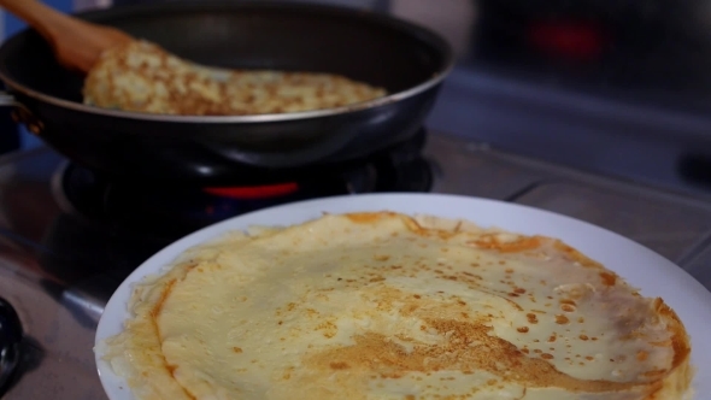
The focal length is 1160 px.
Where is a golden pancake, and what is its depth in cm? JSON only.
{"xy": [209, 87], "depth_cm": 74.7}
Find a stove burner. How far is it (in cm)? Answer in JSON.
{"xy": [235, 199], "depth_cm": 68.4}
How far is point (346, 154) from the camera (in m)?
0.65
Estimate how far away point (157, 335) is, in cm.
52.0
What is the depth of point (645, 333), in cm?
52.3
